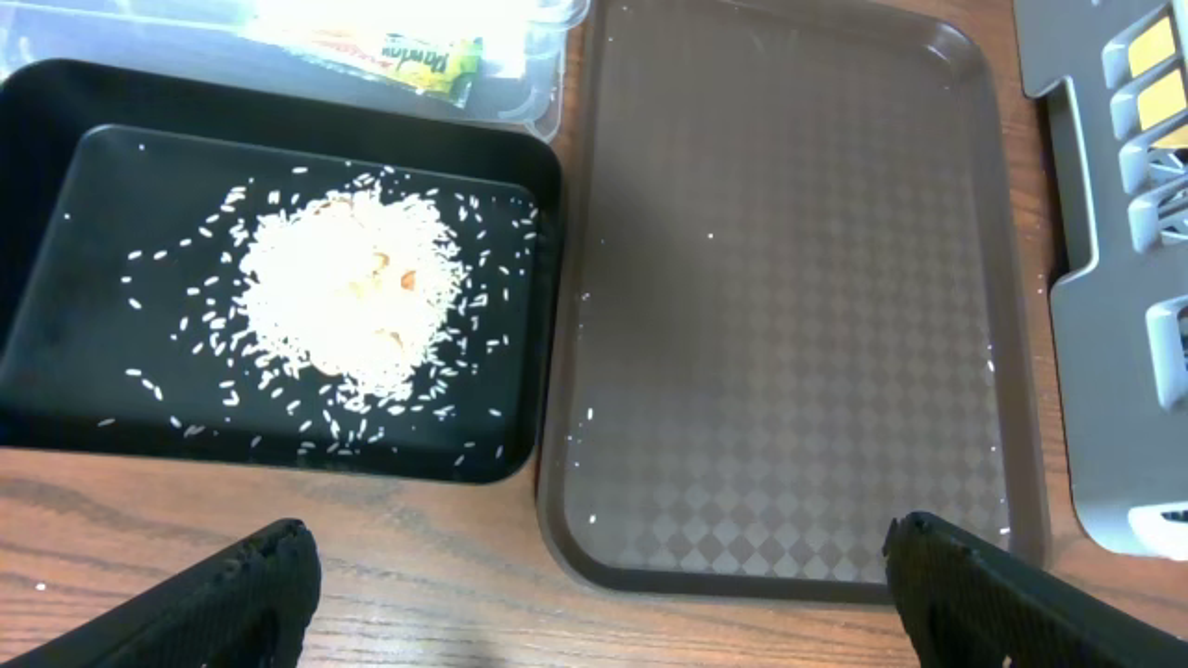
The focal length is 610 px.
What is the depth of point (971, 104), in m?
0.438
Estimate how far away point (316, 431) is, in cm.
30.5
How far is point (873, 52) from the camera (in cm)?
43.6
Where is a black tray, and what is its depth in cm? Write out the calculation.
Location: (134, 145)
Opposite edges: (257, 462), (286, 96)
Size in the image = sqrt((286 - 257)^2 + (462 - 96)^2) = 367 px
Real size: about 18.9 cm
Depth = focal length * real size / size in the image = 610 * 18.9 / 367 = 31.4 cm
